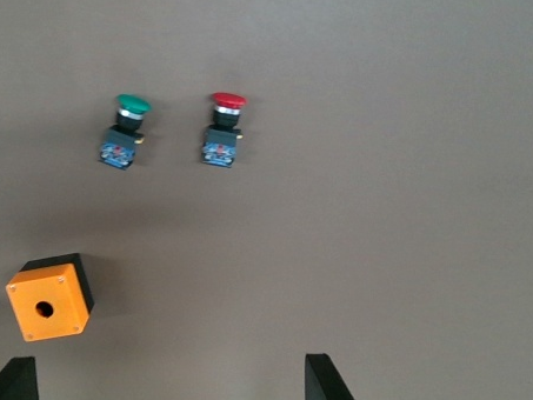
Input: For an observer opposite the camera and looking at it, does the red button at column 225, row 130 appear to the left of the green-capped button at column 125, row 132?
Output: Yes
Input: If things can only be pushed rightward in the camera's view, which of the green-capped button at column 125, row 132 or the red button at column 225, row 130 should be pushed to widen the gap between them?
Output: The red button
